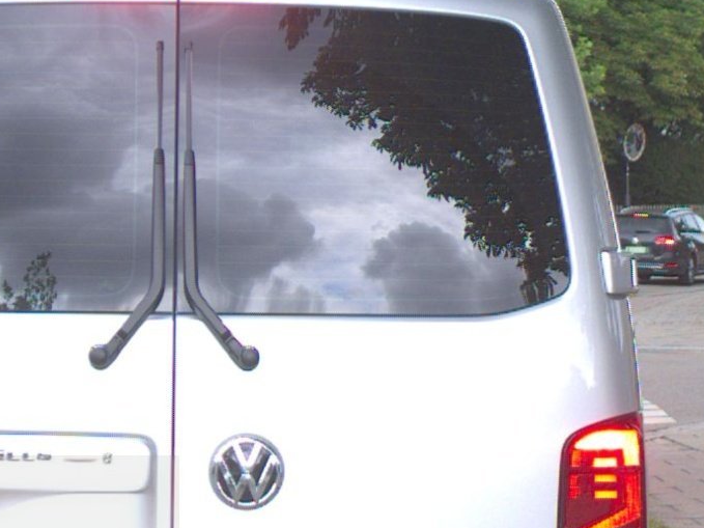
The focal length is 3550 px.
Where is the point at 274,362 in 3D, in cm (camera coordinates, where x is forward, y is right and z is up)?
(635, -14, -18)

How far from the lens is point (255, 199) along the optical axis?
6.38 meters

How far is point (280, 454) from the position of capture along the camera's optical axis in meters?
6.39

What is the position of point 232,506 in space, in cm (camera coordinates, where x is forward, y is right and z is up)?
(626, -21, -42)

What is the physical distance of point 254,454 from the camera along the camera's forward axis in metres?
6.40

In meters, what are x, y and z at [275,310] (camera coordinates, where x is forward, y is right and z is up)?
(6.38, -0.14, -0.08)

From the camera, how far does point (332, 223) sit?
646cm

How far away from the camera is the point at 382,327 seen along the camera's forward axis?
6.44 meters

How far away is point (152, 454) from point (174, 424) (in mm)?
70

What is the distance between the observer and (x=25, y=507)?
638 cm

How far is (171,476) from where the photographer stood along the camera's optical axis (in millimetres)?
6345

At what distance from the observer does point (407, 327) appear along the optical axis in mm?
6392

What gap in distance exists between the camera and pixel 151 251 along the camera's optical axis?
6.41 m
